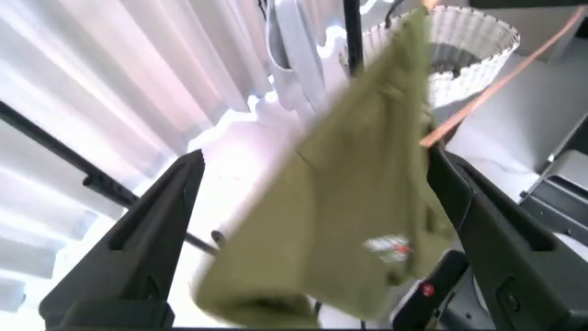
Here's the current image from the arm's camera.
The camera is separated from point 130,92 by 47.0 inches.
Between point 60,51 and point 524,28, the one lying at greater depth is point 524,28.
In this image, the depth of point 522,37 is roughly 53.6 inches.
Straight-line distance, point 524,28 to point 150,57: 64.1 inches.
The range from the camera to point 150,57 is 46.1 inches.
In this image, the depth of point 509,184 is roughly 43.4 inches.
